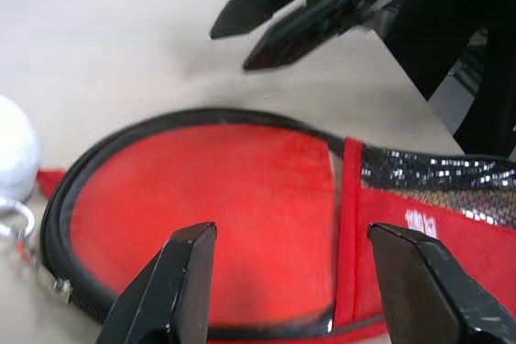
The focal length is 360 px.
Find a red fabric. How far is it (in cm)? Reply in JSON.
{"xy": [260, 181], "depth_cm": 22.4}
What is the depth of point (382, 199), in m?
0.207
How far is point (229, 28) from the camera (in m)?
0.259
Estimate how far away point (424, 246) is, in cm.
7.8
